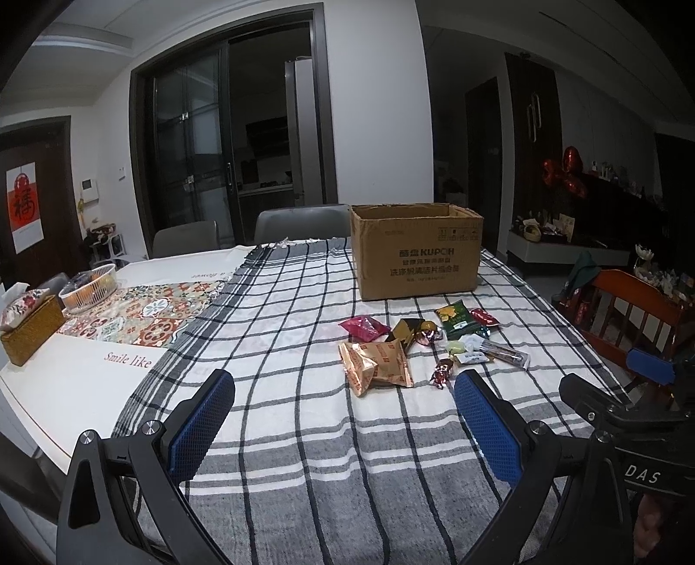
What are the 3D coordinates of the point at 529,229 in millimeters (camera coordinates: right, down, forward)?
(1724, -619, 1998)

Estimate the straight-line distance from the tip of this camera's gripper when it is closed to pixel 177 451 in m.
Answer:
0.088

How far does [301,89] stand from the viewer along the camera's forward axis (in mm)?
1376

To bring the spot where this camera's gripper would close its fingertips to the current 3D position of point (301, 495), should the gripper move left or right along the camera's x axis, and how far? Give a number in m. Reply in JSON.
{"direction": "left", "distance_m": 0.038}

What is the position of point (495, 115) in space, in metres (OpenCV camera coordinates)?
(1.665, -1.985, 2.089)

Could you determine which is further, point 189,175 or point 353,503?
point 189,175

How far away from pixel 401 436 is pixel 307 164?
5.726 ft

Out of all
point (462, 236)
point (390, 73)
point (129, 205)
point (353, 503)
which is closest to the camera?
point (353, 503)

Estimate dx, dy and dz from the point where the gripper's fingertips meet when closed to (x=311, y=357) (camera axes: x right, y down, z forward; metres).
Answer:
(-0.046, 0.051, 0.231)

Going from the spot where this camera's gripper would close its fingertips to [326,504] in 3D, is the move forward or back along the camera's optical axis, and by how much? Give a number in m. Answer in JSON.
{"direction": "forward", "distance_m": 0.046}

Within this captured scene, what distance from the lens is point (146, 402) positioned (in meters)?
0.272

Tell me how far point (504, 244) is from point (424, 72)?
79.67 inches

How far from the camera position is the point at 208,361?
0.359 meters

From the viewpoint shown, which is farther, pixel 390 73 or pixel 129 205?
pixel 129 205

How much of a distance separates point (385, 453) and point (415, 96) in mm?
1722

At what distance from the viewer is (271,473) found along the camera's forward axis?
205mm

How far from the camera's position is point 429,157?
1.414 metres

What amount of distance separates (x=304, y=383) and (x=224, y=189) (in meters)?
1.767

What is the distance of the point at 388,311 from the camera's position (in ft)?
1.500

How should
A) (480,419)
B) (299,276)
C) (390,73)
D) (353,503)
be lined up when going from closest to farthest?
(480,419) < (353,503) < (299,276) < (390,73)

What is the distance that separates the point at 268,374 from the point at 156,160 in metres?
2.131

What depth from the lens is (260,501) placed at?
17.7 centimetres

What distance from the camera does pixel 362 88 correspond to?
122.6 centimetres

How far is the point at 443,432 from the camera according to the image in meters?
0.235

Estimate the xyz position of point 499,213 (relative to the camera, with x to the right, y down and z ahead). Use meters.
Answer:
(1.744, -0.930, 2.547)

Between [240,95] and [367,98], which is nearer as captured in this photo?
[367,98]

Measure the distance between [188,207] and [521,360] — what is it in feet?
7.002
